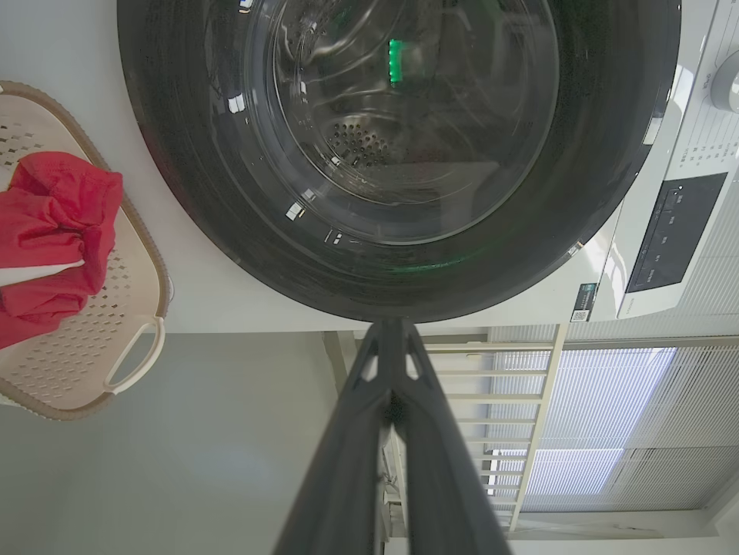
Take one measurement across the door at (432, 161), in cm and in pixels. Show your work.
Actual size ≈ 44.8 cm
Edge pixels: (155, 161), (637, 161)
Apparent size = 637 - 155 = 482 px
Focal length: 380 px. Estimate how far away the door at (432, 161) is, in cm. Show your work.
Distance = focal length * actual size / apparent size = 380 * 44.8 / 482 = 35.3 cm
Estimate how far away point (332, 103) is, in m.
0.39
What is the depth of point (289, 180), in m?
0.41
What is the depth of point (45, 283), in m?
0.31
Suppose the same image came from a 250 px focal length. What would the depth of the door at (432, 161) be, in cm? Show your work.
Distance = focal length * actual size / apparent size = 250 * 44.8 / 482 = 23.2 cm
